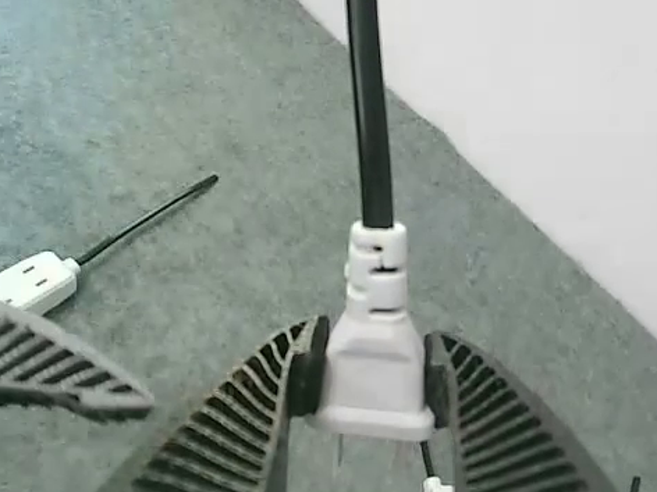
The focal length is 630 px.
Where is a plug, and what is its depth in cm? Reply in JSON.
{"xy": [42, 281], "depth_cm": 37.8}
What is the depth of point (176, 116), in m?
0.528
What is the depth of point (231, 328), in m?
0.418
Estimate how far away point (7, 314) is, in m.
0.129
